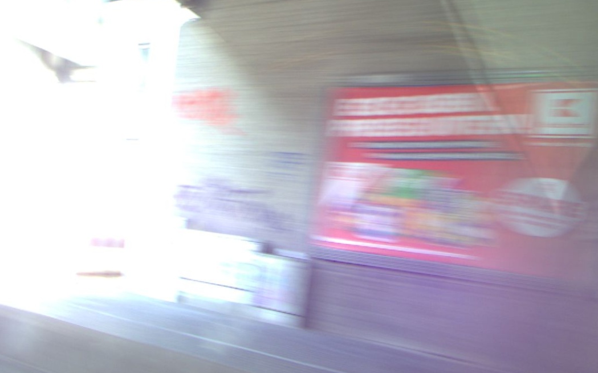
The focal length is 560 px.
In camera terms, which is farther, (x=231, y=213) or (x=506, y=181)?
(x=231, y=213)

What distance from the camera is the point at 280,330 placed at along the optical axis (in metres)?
8.35

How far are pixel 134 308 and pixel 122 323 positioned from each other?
4.52 feet

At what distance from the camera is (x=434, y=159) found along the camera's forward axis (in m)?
8.48

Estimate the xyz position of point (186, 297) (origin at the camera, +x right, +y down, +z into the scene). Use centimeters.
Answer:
(-199, 189, 972)

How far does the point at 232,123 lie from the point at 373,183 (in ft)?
9.86

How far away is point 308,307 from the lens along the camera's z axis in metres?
9.02

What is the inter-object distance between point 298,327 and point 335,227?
165cm

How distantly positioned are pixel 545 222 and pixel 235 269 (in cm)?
763

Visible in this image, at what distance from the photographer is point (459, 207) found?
8245mm

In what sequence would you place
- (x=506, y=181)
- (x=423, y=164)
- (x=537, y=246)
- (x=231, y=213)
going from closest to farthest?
(x=537, y=246) → (x=506, y=181) → (x=423, y=164) → (x=231, y=213)

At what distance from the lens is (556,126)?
2.04 m

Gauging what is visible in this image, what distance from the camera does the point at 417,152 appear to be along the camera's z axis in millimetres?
8596

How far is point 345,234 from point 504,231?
2.33 m

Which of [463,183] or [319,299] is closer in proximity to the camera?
[463,183]

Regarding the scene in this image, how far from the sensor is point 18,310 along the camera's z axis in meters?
7.11

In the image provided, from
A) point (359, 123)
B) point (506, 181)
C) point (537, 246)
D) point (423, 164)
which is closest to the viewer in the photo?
point (537, 246)

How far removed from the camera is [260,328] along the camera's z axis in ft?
26.9

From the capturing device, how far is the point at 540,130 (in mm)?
2058

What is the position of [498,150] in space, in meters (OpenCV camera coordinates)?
(2.76, -0.46, 8.11)

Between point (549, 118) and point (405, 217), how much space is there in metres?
6.59

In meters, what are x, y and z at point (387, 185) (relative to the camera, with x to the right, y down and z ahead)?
(1.34, -0.01, 8.75)

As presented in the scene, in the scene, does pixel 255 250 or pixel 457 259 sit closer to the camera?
pixel 457 259
